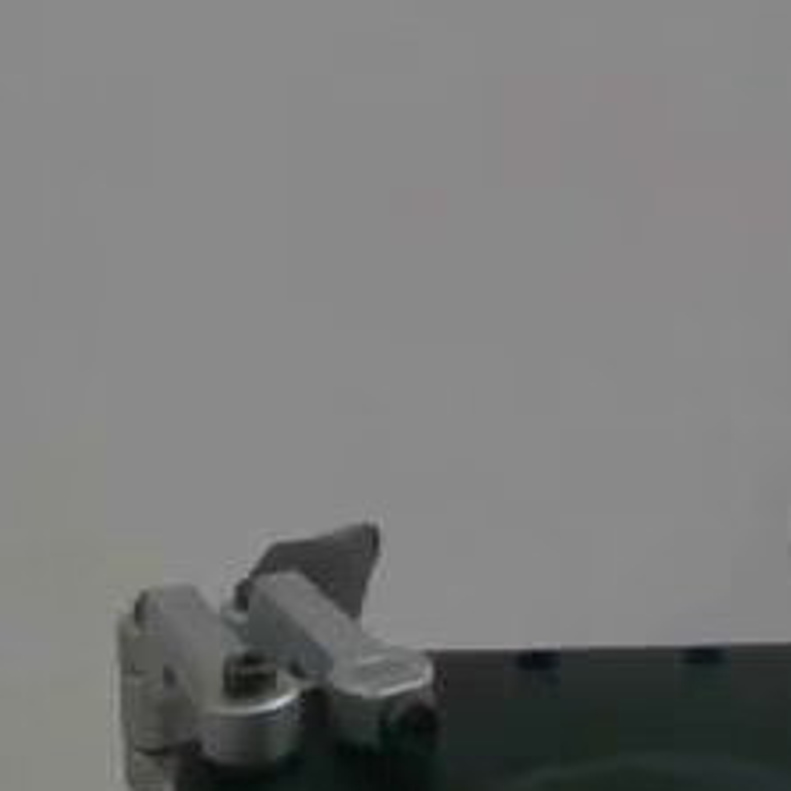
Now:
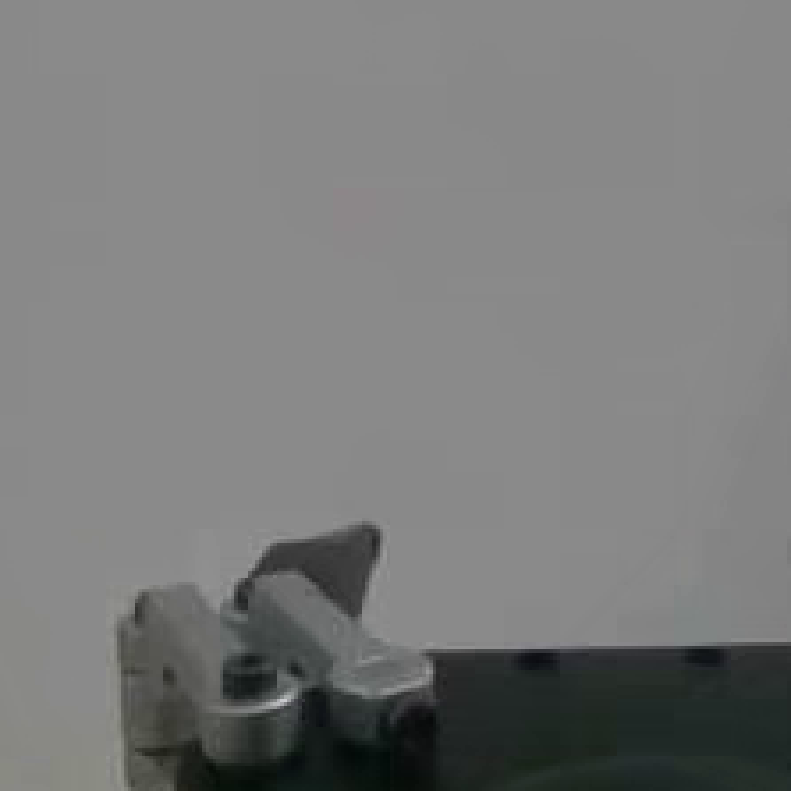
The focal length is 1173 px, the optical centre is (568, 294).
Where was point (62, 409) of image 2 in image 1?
[90, 457]
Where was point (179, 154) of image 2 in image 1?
[202, 189]
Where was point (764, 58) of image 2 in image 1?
out of view
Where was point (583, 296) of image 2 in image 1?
[622, 322]
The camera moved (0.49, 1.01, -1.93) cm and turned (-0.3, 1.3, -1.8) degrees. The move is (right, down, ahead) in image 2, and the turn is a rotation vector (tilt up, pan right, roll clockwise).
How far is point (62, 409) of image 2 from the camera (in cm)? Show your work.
Match in image 1: (90, 457)
Lens distortion: small
Corrected for the turn = (90, 457) rotated by (0.3, -1.3, 1.8) degrees = (54, 437)
Shift in y = 437 − 409 = 28 px
Pixels from centre = 437 − 294 = 143 px
Depth = (focal length × move down − pixels from centre × move ahead) ÷ shift = (1173 × 1.01 − 143 × (-1.93)) ÷ 28 = (1184.73 − (-275.99)) ÷ 28 = 1460.72 ÷ 28 = 52.2 cm
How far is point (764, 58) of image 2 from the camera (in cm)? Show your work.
Match in image 1: out of view, so can't triangulate
Estimated depth ≈ 60.6 cm
